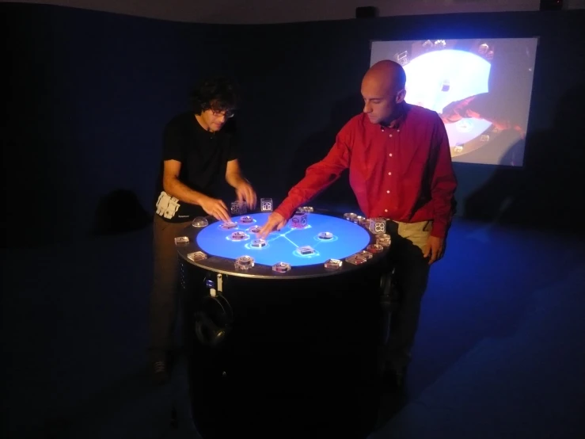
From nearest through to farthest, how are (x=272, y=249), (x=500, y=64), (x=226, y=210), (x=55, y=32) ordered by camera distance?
1. (x=272, y=249)
2. (x=226, y=210)
3. (x=55, y=32)
4. (x=500, y=64)

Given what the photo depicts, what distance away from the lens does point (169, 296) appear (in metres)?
2.31

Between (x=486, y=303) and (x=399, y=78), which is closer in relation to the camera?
(x=399, y=78)

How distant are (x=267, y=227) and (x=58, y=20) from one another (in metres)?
3.49

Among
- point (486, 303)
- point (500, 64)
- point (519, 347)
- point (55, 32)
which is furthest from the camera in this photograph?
point (500, 64)

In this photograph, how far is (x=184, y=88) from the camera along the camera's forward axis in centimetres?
525

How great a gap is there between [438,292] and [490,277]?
58 centimetres

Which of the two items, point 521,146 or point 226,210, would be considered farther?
point 521,146

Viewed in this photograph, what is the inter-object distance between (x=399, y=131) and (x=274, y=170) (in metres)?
4.41

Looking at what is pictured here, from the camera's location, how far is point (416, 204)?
84.6 inches

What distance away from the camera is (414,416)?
2127 mm

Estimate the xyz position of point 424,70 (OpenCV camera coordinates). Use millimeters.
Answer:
(1602, -1808, 5441)

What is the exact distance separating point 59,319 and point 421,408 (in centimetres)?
230

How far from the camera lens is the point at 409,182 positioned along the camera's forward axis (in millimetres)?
2084

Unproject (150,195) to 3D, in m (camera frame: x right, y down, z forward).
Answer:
(-1.59, -0.27, 5.05)

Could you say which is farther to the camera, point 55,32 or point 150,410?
point 55,32

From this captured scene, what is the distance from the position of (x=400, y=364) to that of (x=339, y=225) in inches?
32.2

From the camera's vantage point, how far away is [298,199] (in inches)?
79.7

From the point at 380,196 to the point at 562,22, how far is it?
4.18 meters

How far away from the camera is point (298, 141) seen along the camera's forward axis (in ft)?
20.5

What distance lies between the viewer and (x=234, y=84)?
221cm

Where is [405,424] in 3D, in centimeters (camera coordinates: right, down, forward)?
(52, 95, 208)

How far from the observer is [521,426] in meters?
2.08
